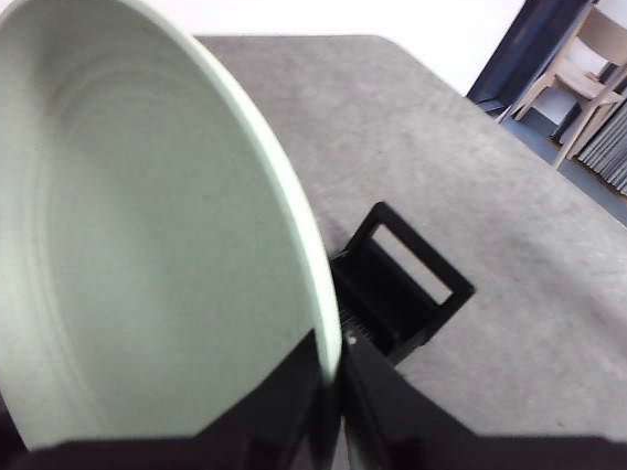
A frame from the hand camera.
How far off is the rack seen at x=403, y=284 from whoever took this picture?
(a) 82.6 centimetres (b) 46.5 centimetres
b
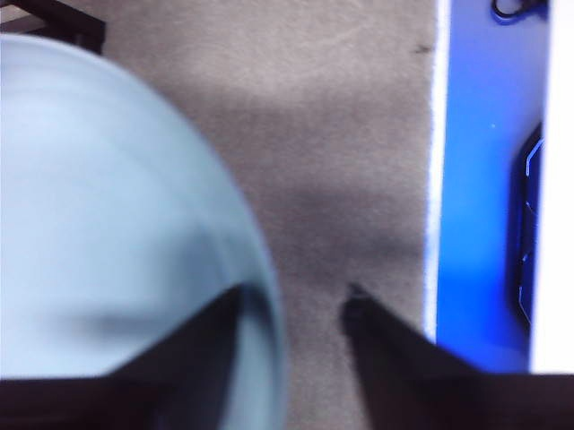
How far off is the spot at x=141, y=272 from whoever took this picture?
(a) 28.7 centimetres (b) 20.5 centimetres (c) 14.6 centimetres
c
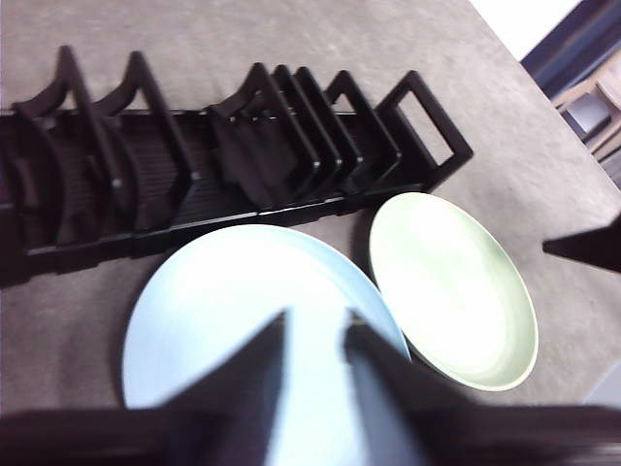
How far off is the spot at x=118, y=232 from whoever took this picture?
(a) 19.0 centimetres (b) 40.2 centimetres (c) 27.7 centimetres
c
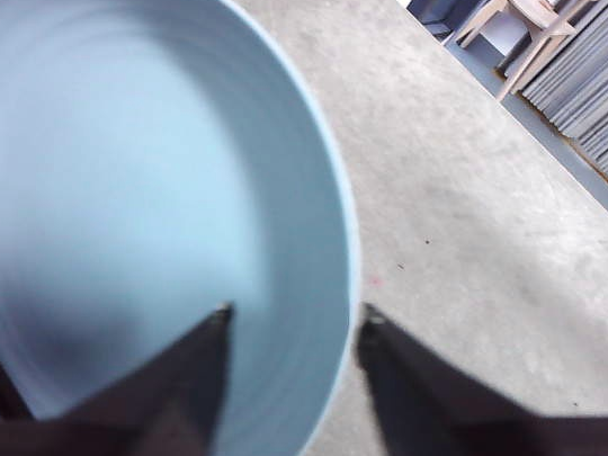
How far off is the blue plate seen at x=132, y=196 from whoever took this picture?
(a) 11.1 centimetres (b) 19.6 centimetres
b
